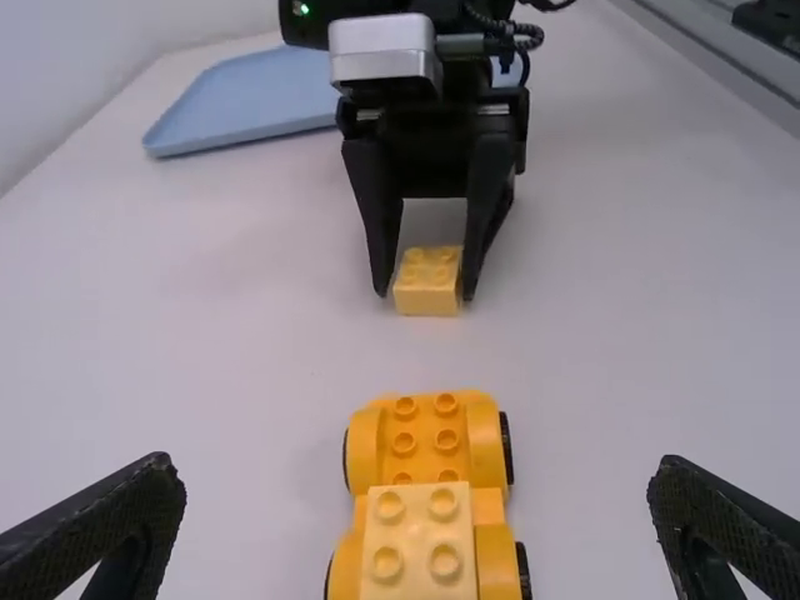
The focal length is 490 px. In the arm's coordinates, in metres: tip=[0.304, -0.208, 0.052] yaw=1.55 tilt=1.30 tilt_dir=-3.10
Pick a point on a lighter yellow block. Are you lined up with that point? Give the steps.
Lighter yellow block: at (419, 544)
Going straight down, the gripper lands at: (457, 576)
Error right in the picture ≈ -0.010 m
Error up in the picture ≈ 0.010 m
Picture right, in the arm's axes = (cos(yaw), sin(yaw)) = (cos(1.55), sin(1.55)) = (0.021, 1.000)
Picture up, in the arm's axes = (-sin(yaw), cos(yaw)) = (-1.000, 0.021)
Move = error right * picture right + error up * picture up = -0.010 * (0.021, 1.000) + 0.010 * (-1.000, 0.021) = (-0.010, -0.010) m
Goal = tip + move = (0.304, -0.208) + (-0.010, -0.010) = (0.294, -0.218) m
Distance to move = sqrt((-0.010)^2 + (-0.010)^2) = 0.014 m
Lined up (within 0.02 m)? 0.014 < 0.02, so yes
